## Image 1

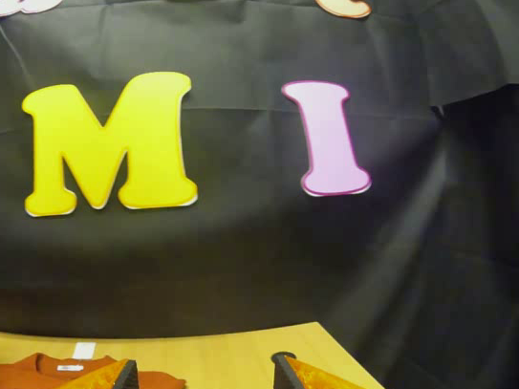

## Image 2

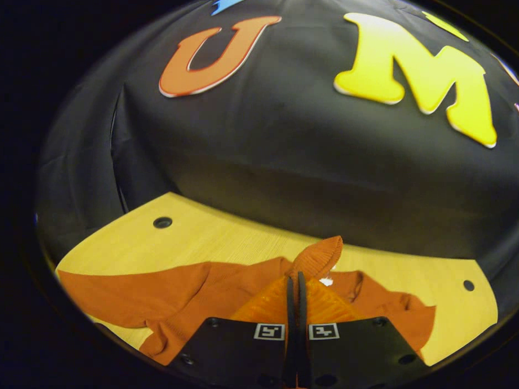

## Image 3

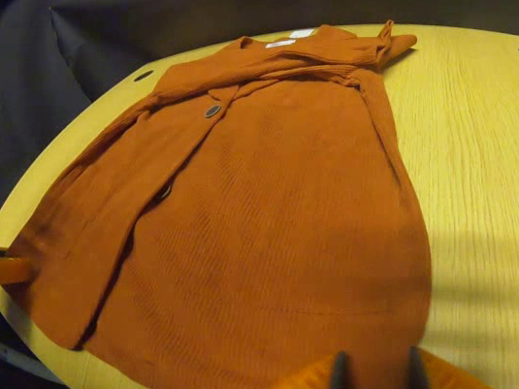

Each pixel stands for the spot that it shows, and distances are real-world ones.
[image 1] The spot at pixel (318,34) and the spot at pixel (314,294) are 74 cm apart.
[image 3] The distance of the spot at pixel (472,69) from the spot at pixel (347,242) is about 34 cm.
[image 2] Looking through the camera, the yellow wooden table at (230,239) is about 38 cm away.
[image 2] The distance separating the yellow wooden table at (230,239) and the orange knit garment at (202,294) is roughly 17 cm.
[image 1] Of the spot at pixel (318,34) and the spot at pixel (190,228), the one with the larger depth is the spot at pixel (318,34).
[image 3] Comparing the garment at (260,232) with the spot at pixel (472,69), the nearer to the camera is the garment at (260,232).
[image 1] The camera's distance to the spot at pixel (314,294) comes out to 70 cm.
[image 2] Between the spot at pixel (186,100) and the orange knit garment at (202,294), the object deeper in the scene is the spot at pixel (186,100).
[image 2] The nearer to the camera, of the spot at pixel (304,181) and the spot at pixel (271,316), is the spot at pixel (271,316).
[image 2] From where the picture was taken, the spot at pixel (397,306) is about 18 cm away.
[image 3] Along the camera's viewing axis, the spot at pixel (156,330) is 17 cm out.
